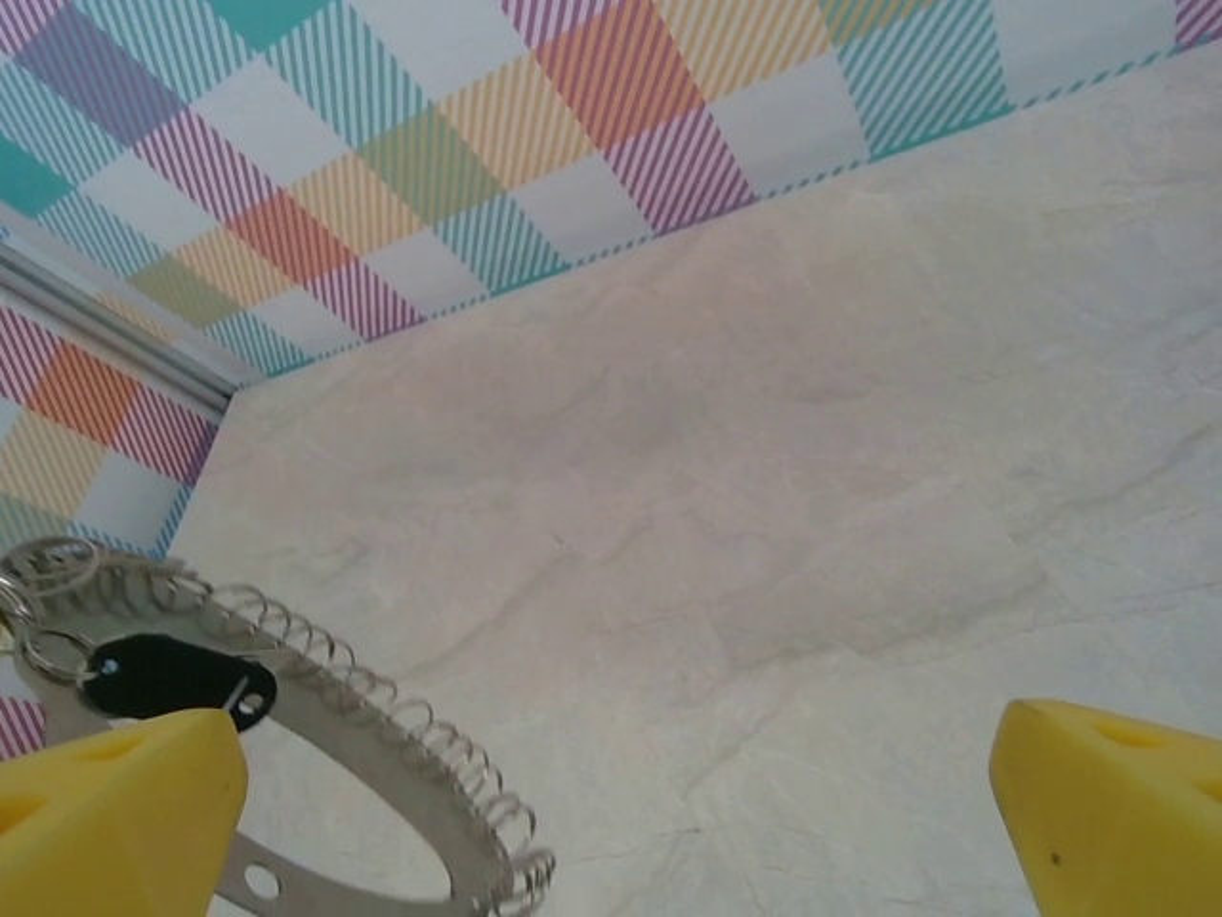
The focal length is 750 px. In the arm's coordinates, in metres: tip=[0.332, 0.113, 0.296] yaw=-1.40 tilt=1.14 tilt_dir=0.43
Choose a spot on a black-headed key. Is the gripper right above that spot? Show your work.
Black-headed key: pixel (178, 677)
Where the gripper would land: (972, 907)
Gap right in the picture ≈ -0.138 m
Gap up in the picture ≈ 0.039 m
Picture right, in the arm's axes = (cos(yaw), sin(yaw)) = (cos(-1.40), sin(-1.40)) = (0.170, -0.985)
Picture up, in the arm's axes = (-sin(yaw), cos(yaw)) = (0.985, 0.170)
Move = gap right * picture right + gap up * picture up = -0.138 * (0.170, -0.985) + 0.039 * (0.985, 0.170) = (0.015, 0.143) m
Goal = tip + move = (0.332, 0.113) + (0.015, 0.143) = (0.347, 0.256) m
Length of the move = sqrt(0.015^2 + 0.143^2) = 0.144 m
Lined up (within 0.02 m)? 0.144 >= 0.02, so no
